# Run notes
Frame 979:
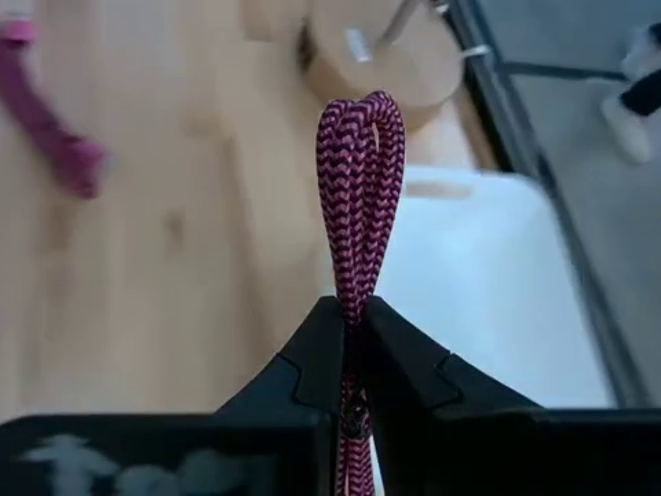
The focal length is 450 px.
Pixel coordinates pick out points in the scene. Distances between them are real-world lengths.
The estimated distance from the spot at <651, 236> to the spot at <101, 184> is 2.113 m.
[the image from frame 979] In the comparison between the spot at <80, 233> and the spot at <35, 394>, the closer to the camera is the spot at <35, 394>.
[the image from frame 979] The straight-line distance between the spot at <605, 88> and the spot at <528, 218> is 2.258 m.
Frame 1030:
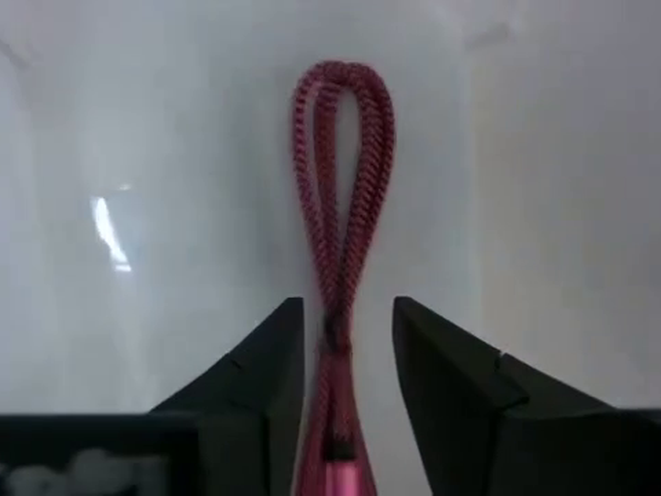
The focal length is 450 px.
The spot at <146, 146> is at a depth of 0.117 m.
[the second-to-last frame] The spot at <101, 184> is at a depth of 0.281 m.
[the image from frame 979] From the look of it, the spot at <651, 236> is 1.833 m from the camera.
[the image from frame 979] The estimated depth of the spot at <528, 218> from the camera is 0.301 m.
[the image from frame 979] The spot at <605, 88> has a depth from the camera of 2.111 m.
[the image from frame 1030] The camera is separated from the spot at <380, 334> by 0.142 m.
